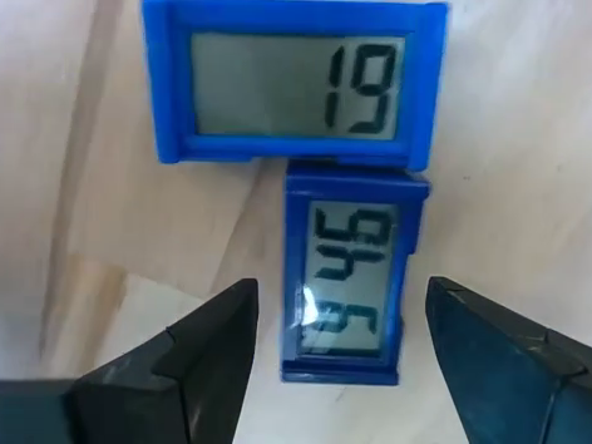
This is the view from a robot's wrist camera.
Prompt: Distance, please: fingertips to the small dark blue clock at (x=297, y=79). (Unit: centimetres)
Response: 5.6 cm.

